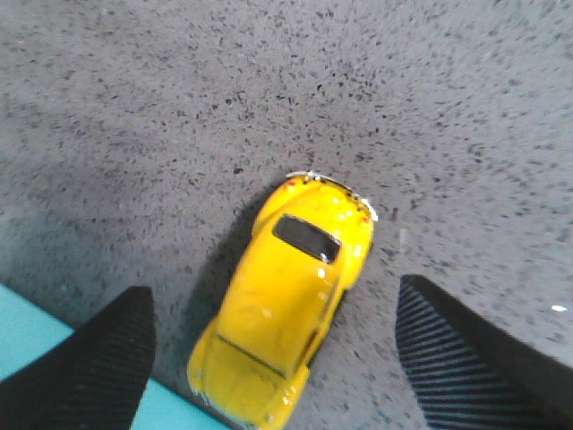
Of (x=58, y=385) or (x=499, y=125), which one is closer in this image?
(x=58, y=385)

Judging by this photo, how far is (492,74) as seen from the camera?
0.18 metres

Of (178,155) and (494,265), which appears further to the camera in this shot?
(178,155)

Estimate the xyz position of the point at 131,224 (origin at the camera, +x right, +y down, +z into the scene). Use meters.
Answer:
(-0.075, 0.014, 0.212)

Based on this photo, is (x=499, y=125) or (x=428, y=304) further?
(x=499, y=125)

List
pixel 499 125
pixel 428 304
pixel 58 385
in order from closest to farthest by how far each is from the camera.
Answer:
pixel 58 385
pixel 428 304
pixel 499 125

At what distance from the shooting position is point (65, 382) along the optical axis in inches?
2.77

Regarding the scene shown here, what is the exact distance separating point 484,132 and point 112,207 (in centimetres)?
17.2

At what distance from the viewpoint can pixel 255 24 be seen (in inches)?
7.79

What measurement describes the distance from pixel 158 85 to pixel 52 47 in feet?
0.20

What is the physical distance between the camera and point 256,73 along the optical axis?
0.20 m

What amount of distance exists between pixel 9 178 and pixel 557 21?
26.0 centimetres

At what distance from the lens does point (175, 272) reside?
8.19 inches

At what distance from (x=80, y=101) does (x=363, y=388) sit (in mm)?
188

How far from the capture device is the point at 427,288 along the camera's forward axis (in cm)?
10.3

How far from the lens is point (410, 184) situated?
0.19 metres

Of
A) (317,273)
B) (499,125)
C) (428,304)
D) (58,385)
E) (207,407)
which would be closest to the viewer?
(58,385)

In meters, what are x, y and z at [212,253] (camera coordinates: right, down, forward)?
(-0.035, 0.027, 0.204)

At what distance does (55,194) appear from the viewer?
8.65 inches

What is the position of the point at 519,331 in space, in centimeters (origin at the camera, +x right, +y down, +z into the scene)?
(9.4, 5.5, 17.9)

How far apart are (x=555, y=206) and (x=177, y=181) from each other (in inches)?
6.35

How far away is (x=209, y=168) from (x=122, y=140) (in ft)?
0.15

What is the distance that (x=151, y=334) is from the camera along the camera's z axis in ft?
0.35
